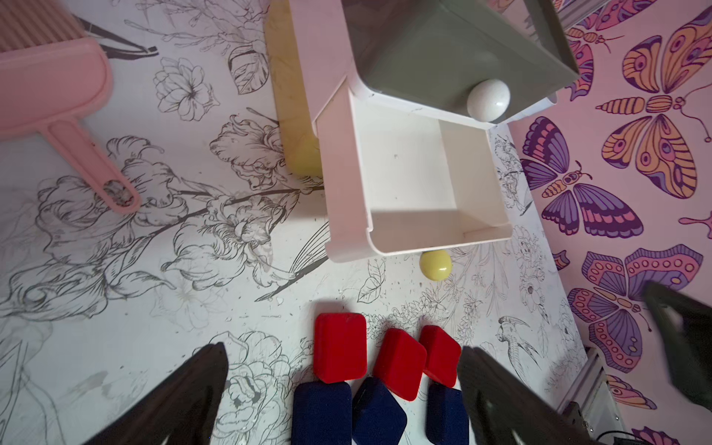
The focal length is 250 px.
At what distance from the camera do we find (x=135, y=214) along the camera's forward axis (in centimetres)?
20.5

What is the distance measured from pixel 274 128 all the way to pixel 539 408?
29.9cm

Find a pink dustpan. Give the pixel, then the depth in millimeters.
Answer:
[49,77], 192 millimeters

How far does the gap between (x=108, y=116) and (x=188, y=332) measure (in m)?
0.184

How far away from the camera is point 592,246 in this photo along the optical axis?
58.4 cm

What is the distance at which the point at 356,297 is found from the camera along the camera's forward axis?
0.295 metres

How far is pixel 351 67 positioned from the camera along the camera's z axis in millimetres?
174

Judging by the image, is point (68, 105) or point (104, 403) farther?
point (68, 105)

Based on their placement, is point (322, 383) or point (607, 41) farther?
point (607, 41)

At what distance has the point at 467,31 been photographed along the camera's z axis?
0.140 metres

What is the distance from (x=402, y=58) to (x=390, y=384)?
28.4 cm

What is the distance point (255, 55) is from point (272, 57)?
2.0cm

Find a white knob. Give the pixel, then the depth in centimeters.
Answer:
[488, 101], 18.7 centimeters

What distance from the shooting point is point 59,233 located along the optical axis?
18.0 cm

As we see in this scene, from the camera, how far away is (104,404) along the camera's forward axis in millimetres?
172

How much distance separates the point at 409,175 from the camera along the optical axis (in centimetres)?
27.2

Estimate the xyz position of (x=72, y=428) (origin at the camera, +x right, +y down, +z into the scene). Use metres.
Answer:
(-0.177, 0.129, 0.162)

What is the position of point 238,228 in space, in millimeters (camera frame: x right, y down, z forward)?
(-103, 10, 244)
